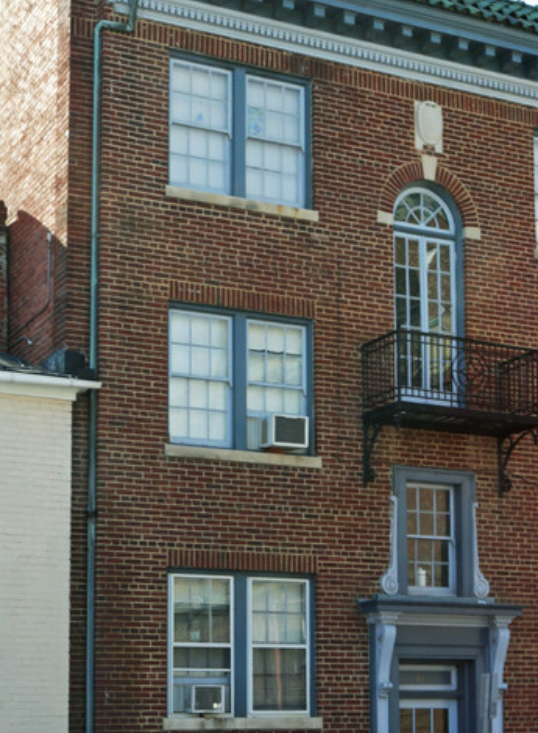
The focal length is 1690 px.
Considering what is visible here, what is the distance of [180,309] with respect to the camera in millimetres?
19836

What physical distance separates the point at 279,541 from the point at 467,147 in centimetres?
600

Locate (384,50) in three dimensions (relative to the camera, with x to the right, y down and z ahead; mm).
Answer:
(1485, -4066, 21559)

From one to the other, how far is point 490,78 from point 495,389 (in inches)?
167

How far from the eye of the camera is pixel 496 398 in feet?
70.4

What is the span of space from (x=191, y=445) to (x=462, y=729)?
16.8 ft

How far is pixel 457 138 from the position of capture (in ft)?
72.6

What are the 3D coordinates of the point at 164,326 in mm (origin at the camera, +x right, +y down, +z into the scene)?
(-1210, -462, 19566)

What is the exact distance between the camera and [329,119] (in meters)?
21.1

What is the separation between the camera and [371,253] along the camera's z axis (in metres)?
21.2

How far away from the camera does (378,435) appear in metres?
20.7

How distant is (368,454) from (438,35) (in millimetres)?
5575

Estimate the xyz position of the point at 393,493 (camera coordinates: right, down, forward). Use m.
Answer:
(1.54, 1.56, 20.85)

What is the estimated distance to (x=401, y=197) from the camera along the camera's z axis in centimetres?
2178

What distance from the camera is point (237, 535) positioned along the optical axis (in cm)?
1963

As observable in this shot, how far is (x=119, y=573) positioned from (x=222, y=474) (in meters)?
1.73

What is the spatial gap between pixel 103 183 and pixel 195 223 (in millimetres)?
1233

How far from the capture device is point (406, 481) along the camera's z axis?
2103 cm
